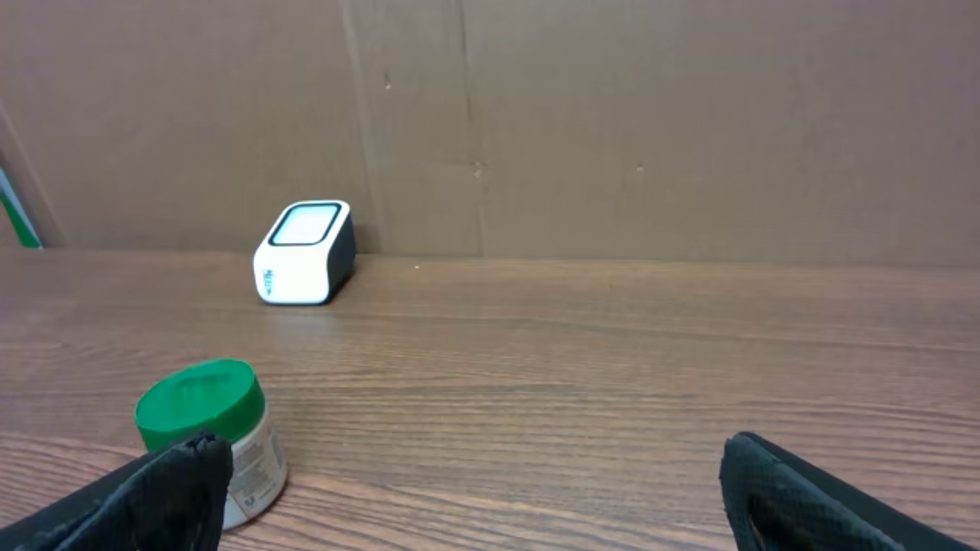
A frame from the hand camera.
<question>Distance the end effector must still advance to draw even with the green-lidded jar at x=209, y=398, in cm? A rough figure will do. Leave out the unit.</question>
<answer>16</answer>
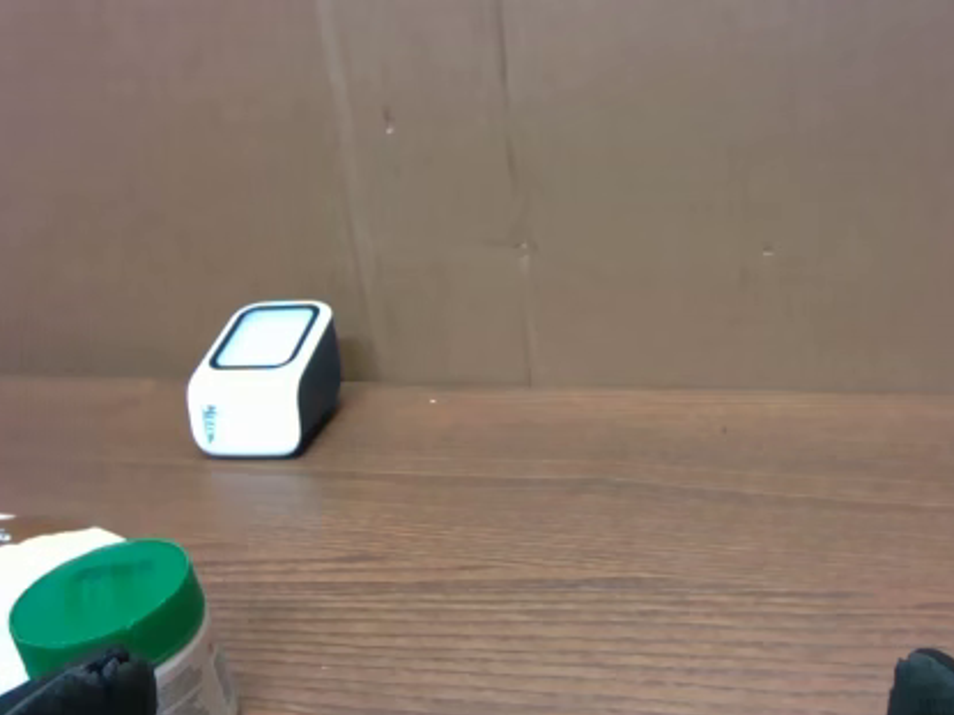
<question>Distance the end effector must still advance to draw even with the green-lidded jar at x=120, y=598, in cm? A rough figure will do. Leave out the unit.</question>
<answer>16</answer>
